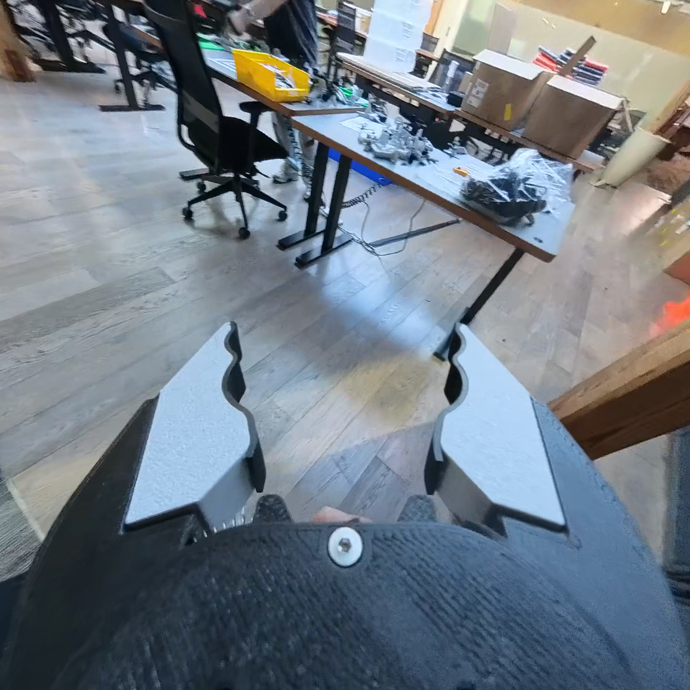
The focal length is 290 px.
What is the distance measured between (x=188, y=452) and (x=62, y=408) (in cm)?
138.7

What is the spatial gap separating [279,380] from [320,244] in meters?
1.18

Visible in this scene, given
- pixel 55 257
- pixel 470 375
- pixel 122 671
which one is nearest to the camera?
pixel 122 671

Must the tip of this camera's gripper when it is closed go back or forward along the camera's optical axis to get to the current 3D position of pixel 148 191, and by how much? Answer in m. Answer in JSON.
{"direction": "forward", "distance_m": 1.830}

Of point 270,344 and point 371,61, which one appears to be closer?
point 270,344

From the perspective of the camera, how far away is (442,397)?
1.46 m

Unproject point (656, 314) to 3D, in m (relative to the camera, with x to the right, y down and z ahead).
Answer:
(2.789, -0.272, 2.596)

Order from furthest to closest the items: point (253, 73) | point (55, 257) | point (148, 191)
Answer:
point (148, 191) → point (55, 257) → point (253, 73)

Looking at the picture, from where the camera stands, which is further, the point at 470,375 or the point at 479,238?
the point at 479,238

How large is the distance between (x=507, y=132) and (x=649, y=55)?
5.58 meters

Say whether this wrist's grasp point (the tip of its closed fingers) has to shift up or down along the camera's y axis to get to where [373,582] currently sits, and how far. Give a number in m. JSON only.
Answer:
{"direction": "down", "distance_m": 0.052}

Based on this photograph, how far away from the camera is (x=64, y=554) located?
0.05 meters

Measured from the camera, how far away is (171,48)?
1.38 metres

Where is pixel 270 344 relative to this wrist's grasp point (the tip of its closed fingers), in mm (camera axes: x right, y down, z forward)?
(-365, 14, 1266)

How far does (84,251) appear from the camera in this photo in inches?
59.56

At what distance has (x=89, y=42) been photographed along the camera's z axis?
3.33 meters

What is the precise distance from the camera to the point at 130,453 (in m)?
0.07

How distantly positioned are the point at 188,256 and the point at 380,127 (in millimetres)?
1265

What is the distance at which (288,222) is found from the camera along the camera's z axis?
2157mm

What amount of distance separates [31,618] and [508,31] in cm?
373.5

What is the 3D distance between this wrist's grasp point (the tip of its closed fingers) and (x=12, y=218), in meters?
2.34

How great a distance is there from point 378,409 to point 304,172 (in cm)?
202.8

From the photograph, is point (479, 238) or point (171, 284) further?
point (479, 238)

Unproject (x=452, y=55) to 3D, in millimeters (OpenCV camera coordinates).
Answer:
(1176, -3152, 3152)

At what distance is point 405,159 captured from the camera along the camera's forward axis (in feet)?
4.13

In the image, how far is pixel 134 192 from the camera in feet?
6.34

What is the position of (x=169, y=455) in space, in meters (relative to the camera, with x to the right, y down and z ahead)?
(-0.042, 0.026, 0.069)
